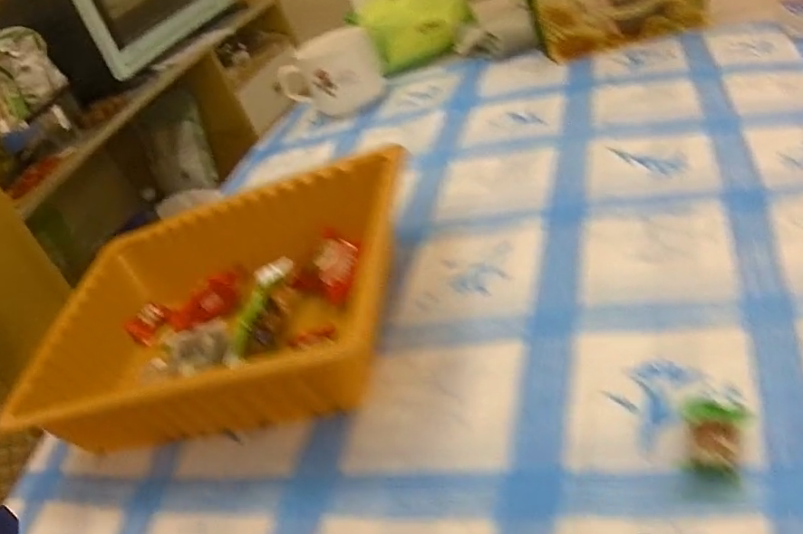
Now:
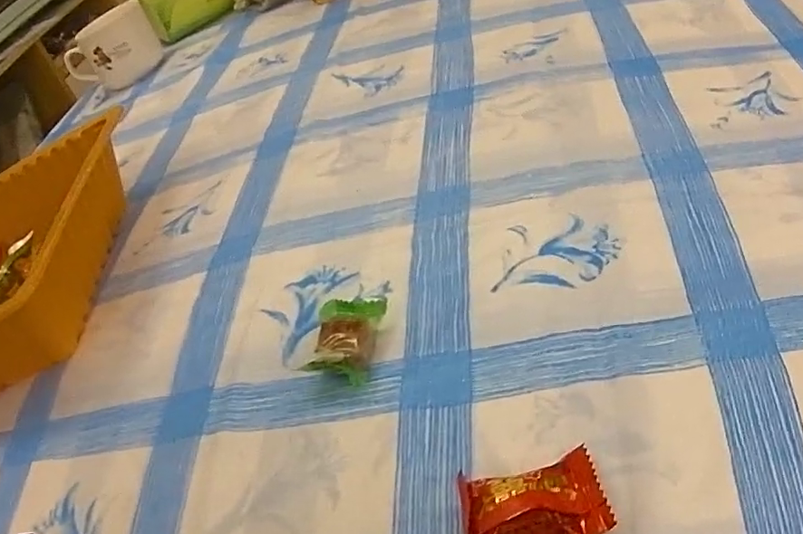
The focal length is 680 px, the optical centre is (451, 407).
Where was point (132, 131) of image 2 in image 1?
hidden
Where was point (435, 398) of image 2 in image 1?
[801, 508]
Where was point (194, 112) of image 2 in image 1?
[448, 160]
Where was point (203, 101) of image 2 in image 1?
[456, 149]
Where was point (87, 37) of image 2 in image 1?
[310, 58]
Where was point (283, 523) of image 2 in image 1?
out of view
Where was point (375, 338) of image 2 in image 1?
[742, 444]
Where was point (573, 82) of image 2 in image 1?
out of view
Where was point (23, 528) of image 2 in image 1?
out of view
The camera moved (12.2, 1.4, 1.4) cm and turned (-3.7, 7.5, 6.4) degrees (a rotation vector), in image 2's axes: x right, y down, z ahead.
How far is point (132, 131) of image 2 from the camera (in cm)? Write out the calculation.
Same point in image 1: hidden, so can't triangulate
Depth ≈ 53.9 cm
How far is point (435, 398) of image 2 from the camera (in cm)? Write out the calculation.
Same point in image 1: (801, 508)
Lens distortion: too large to triangulate
Depth ≈ 26.2 cm
